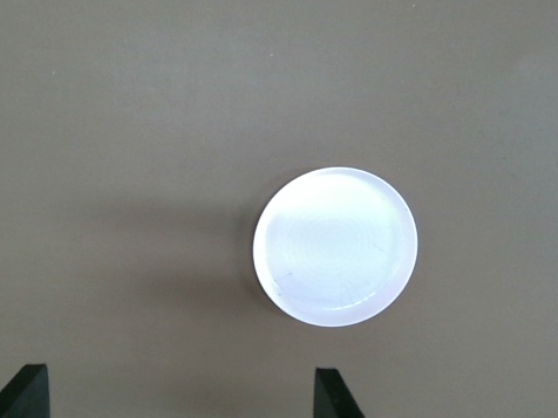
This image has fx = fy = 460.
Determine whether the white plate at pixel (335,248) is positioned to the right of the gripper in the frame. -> yes
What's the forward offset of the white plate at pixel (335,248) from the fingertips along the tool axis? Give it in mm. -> 360
